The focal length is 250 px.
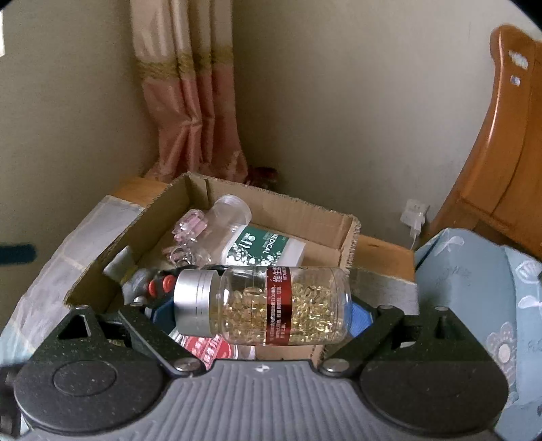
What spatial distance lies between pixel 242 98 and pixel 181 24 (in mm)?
439

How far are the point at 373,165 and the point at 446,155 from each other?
26.0 cm

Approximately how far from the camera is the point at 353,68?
58.3 cm

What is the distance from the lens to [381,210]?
2.840 feet

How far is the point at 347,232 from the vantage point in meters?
0.313

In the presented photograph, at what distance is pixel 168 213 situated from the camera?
0.340 meters

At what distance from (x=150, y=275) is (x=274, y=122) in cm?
73.6

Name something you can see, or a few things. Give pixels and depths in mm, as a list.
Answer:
- bottle [271,305]: 107 mm
- box [280,206]: 325 mm

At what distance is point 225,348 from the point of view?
205 millimetres

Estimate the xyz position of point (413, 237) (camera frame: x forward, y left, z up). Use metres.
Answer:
(0.777, -0.531, -0.016)

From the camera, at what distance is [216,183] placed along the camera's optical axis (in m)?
0.342

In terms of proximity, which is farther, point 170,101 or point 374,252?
point 170,101

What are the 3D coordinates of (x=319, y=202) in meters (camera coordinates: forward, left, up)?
(0.974, -0.226, 0.121)

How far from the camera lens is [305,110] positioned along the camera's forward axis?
2.445 ft

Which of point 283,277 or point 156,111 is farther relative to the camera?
point 156,111

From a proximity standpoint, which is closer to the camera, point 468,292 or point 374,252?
point 374,252

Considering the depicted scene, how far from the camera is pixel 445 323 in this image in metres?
0.070

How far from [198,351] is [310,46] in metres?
0.782
